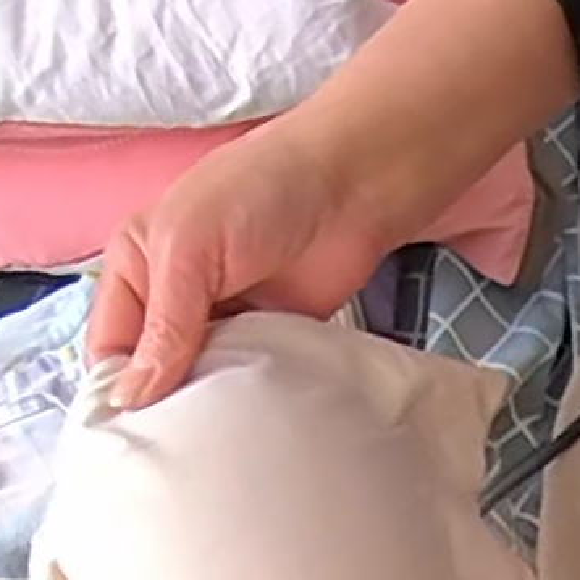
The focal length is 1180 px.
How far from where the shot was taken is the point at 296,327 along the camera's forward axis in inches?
15.28

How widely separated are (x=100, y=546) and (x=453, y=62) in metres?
0.188

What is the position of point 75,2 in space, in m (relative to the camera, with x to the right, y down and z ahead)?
(-0.123, -0.165, 0.664)

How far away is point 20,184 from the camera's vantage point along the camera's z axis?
30.59 inches

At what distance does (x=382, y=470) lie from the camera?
36.6 cm

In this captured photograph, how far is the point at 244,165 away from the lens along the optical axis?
0.371m

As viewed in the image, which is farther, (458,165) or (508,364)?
(508,364)

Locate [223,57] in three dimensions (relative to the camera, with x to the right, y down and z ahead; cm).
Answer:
(-3.8, -13.2, 65.8)

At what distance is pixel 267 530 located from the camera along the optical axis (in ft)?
1.105

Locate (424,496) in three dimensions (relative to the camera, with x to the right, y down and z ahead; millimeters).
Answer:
(42, 64, 374)

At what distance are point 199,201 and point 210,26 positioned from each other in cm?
30.5

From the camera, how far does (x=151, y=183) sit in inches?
30.48

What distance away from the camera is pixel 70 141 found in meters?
0.755

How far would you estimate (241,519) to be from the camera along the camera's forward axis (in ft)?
1.103

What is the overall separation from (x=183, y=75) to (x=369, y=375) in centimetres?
32.6

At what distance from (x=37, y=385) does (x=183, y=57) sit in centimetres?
27.6

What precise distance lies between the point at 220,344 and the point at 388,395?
0.190ft

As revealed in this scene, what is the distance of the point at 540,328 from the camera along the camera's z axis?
85.3cm

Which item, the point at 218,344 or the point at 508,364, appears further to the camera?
the point at 508,364

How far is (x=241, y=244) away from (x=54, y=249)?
0.451 m
